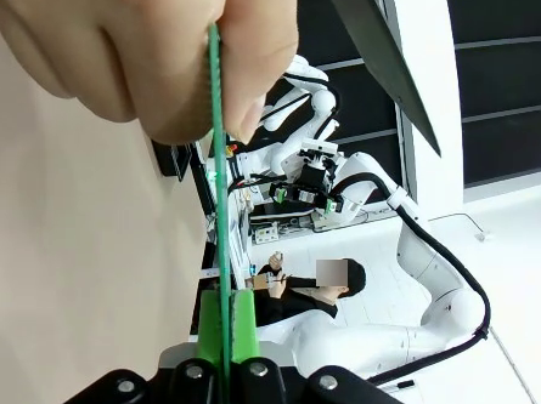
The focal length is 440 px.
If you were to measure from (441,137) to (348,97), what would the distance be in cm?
115.5

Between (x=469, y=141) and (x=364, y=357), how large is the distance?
470.6 cm

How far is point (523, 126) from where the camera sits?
4.870m

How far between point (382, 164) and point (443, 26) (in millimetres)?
1766

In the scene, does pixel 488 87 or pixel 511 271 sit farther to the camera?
pixel 488 87

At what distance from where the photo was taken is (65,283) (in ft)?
1.084

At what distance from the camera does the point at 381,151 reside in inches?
198.68

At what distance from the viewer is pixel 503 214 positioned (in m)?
4.709

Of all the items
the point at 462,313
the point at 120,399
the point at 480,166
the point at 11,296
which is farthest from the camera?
the point at 480,166

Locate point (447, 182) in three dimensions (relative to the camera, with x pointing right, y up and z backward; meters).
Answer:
(2.097, 0.223, -4.916)

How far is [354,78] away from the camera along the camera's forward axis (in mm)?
4664

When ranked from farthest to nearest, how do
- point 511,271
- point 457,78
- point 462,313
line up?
1. point 457,78
2. point 511,271
3. point 462,313

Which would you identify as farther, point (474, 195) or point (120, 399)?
point (474, 195)

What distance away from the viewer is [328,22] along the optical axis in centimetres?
439.2

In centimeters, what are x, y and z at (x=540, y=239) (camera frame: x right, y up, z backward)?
(290.9, -40.5, -411.4)

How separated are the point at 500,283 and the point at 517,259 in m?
0.433

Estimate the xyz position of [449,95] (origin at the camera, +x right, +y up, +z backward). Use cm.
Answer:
(198.3, 116.0, -449.5)

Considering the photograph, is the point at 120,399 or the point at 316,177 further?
the point at 316,177

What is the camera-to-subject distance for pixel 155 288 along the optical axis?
21.82 inches

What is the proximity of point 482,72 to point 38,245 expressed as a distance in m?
5.220

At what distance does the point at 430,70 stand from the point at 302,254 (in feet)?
8.016

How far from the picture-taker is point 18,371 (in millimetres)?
239

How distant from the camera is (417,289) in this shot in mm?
3982
